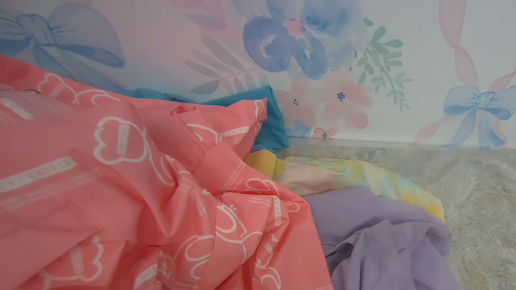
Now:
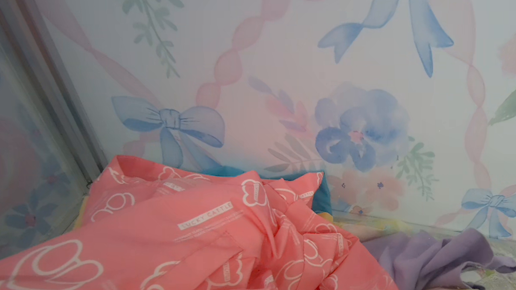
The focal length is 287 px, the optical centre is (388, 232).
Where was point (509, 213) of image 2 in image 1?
[502, 114]
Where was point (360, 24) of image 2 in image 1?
out of view
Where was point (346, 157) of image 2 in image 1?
[290, 61]
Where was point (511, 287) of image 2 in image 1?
[506, 200]
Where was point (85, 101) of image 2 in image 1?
out of view
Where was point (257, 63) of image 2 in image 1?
out of view
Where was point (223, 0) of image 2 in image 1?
out of view
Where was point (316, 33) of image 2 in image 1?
out of view
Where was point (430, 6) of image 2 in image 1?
out of view
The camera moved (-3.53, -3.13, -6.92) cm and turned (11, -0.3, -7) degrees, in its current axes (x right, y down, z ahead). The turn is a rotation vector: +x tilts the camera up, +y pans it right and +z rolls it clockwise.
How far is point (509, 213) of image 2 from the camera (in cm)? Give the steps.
Match in image 1: (502, 114)
Lens distortion: small, but non-square pixels can throw off triangulation
Depth by eye ≈ 60.9 cm
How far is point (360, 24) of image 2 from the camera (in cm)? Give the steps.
Match in image 1: out of view, so can't triangulate
Depth by eye ≈ 36.0 cm
